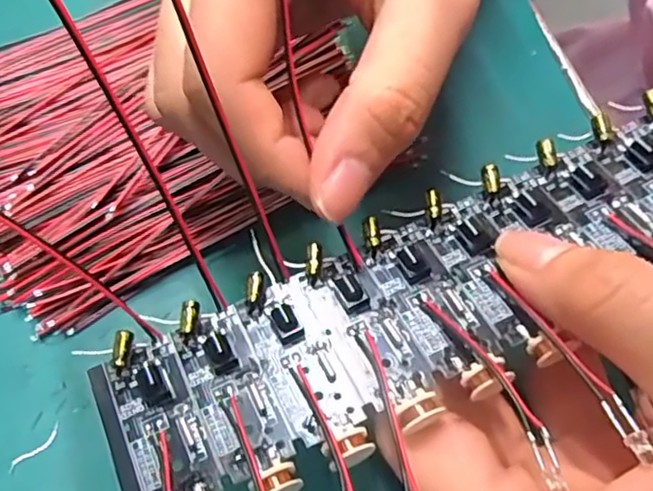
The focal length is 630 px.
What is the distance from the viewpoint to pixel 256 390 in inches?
5.22

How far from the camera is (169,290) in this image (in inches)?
7.80

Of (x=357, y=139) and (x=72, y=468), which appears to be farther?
(x=72, y=468)

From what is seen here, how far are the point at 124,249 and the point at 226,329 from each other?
6.9 centimetres

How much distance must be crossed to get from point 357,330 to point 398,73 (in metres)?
0.055

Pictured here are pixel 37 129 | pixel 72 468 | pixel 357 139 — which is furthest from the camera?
pixel 37 129

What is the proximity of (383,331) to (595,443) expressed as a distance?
5.1 cm

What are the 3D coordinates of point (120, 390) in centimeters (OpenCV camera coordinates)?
(-4.5, 3.1, 13.4)

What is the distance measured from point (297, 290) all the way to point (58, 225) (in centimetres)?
9.3

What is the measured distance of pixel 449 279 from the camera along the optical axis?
0.145 metres

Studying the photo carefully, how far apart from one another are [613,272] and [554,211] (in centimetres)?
3.6

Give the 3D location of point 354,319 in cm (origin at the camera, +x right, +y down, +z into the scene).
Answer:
(0.6, 1.6, 14.1)

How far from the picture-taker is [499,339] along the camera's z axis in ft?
0.447

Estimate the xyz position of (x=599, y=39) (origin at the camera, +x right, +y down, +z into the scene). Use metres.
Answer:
(0.160, -0.121, 0.389)

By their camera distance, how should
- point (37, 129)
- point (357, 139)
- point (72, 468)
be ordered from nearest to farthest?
point (357, 139)
point (72, 468)
point (37, 129)

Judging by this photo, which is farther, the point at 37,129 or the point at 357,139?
the point at 37,129

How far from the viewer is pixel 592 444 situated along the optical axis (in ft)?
0.462

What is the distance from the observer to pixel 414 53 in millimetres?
136

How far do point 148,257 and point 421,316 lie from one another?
9.5cm

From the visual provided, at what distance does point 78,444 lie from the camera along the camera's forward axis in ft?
0.571

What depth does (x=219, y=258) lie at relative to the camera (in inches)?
8.04

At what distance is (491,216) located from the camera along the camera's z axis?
0.154 m
